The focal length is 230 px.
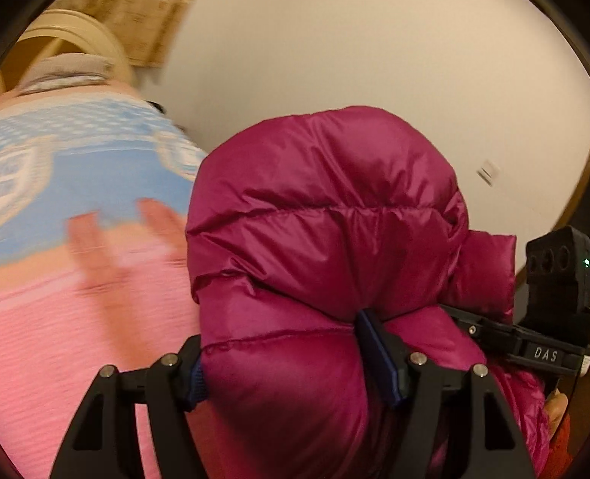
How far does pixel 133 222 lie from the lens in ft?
0.85

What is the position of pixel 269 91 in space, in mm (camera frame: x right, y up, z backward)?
(-146, 895, -1190)

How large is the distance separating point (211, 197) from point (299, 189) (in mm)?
39

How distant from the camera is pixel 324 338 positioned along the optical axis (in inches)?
3.36

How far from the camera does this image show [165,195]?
33.3 cm

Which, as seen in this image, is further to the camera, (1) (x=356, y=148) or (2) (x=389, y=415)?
(1) (x=356, y=148)

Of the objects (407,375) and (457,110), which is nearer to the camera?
(407,375)

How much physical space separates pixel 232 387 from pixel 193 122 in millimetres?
2053

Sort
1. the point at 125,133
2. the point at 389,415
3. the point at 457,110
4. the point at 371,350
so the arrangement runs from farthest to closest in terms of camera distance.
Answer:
the point at 457,110
the point at 125,133
the point at 371,350
the point at 389,415

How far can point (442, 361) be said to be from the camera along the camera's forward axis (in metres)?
0.07

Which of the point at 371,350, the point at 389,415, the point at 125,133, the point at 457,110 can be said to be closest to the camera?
the point at 389,415

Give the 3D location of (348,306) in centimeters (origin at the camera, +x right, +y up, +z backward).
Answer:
(2.4, -2.9, -9.7)

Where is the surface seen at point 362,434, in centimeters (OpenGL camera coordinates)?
(2.6, -7.2, -6.0)

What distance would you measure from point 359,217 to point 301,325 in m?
0.05

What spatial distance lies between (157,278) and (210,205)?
0.18 meters

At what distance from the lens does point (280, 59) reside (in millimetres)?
1080

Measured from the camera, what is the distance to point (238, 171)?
0.10 meters

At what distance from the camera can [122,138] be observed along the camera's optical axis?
15.58 inches

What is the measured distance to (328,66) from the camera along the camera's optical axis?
959 mm

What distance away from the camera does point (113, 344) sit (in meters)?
0.14

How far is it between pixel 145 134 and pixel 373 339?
62.9cm

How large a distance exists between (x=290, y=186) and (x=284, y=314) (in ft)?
0.16

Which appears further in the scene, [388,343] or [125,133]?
[125,133]
